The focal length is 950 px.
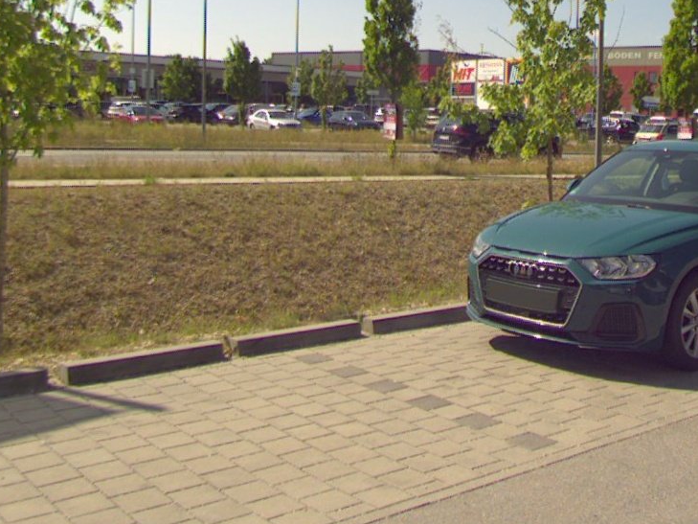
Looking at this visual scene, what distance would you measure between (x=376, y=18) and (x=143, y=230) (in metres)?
10.5

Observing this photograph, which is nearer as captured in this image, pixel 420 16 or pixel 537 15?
pixel 537 15

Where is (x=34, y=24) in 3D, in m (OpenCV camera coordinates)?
(-3.14, -2.30, 9.66)

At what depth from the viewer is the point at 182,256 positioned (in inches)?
541

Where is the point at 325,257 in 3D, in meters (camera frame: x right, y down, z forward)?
(-0.34, -0.08, 14.86)

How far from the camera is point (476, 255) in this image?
676 cm

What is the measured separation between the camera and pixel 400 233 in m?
16.2

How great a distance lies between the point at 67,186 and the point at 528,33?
727 cm

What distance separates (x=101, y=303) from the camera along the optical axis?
12251 mm

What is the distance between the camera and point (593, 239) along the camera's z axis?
19.4ft

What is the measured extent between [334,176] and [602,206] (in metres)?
13.5

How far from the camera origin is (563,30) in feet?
43.6

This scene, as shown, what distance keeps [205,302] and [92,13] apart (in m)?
4.59

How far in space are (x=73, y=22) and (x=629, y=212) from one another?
5.90 metres

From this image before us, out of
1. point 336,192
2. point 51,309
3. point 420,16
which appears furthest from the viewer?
point 420,16

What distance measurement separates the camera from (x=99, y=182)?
15052mm

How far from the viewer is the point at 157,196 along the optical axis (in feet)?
49.1

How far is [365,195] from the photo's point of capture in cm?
1690

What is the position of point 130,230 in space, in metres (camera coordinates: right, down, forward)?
(-3.07, -0.46, 13.93)

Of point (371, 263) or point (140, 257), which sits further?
point (371, 263)

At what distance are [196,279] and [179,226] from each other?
1.33 metres

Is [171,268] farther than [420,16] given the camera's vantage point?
No

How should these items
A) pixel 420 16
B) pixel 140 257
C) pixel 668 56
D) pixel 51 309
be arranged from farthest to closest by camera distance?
1. pixel 668 56
2. pixel 420 16
3. pixel 140 257
4. pixel 51 309
